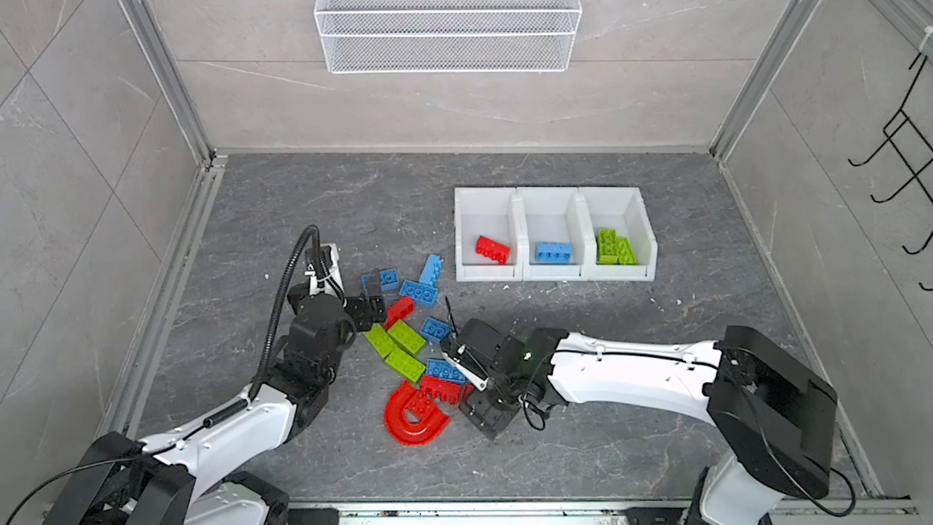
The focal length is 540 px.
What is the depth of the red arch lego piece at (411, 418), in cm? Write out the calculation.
Opposite edges: (389, 396), (433, 440)
Physical size: about 9.6 cm
Apparent size = sqrt((433 - 389)^2 + (440 - 396)^2) = 62 px
Distance from the camera = focal length * physical size / apparent size = 540 * 9.6 / 62 = 83.6 cm
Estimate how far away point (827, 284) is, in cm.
96.6
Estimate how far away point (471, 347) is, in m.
0.681
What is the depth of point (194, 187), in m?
1.239
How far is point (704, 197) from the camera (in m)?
1.154
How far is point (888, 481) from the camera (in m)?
0.826
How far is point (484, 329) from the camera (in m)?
0.693
